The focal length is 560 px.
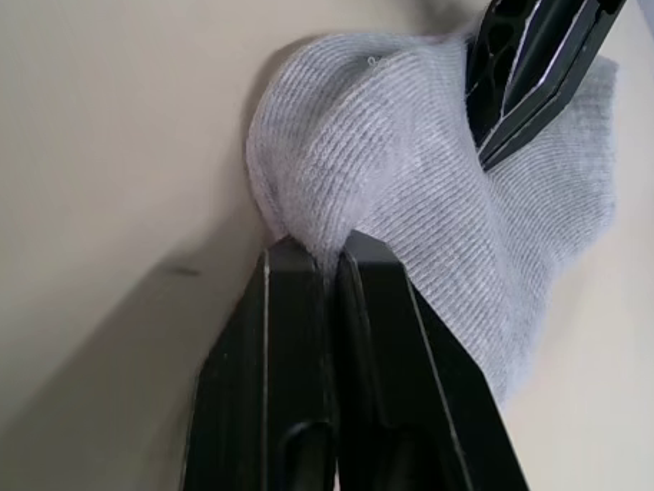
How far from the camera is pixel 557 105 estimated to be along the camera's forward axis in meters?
0.151

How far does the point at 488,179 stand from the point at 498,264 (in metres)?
0.026

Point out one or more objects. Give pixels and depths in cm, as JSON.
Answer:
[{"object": "socks", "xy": [391, 139], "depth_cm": 10.4}]

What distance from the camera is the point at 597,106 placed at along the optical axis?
17.8 cm

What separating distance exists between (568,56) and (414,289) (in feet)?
0.334

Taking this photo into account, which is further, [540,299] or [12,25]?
[540,299]

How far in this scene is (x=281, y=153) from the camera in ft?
0.321

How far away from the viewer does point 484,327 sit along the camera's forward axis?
0.120 m

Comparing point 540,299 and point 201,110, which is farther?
point 540,299

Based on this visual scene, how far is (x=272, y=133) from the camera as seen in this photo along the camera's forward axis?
0.099 m

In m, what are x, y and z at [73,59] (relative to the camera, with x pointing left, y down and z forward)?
(0.038, -0.028, 0.079)

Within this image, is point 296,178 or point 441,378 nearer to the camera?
point 441,378

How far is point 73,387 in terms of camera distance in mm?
70

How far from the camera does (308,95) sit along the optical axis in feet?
0.346

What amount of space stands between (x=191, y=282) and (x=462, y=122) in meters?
0.084

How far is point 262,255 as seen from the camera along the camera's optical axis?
8.7cm

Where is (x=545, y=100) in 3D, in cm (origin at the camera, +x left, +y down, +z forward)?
(-5.6, -3.7, 14.7)
